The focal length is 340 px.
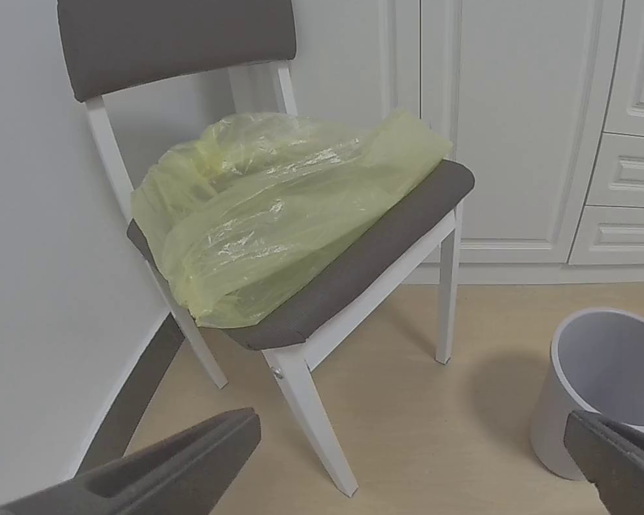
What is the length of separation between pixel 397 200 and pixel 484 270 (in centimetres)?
58.6

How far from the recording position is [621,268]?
701 millimetres

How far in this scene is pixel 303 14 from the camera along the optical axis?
1.856 feet

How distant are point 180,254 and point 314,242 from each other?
98 mm

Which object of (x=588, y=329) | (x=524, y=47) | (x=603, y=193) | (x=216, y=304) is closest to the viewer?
(x=216, y=304)

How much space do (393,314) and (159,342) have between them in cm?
57.6

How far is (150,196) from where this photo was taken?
1.022 ft

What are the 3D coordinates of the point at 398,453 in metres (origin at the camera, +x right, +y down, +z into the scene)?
(0.121, 0.354, 0.550)

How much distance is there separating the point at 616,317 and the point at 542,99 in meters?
0.44

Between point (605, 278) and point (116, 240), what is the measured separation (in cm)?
122.9

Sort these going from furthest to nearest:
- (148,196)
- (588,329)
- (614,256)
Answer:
(614,256)
(588,329)
(148,196)

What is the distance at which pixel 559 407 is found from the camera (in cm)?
36.4

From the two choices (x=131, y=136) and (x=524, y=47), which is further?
(x=131, y=136)

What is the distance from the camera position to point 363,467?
544 mm

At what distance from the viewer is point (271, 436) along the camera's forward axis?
0.63 meters

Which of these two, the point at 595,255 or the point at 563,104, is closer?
the point at 563,104

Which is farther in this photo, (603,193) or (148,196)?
(603,193)

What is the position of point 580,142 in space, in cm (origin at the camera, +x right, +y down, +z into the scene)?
(53.2, -25.0, 55.2)

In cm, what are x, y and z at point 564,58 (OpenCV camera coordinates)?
(43.9, -38.9, 47.2)

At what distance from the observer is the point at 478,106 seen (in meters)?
0.58

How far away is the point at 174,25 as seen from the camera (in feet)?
1.40

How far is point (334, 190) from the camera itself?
304 mm

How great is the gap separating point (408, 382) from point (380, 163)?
492 mm
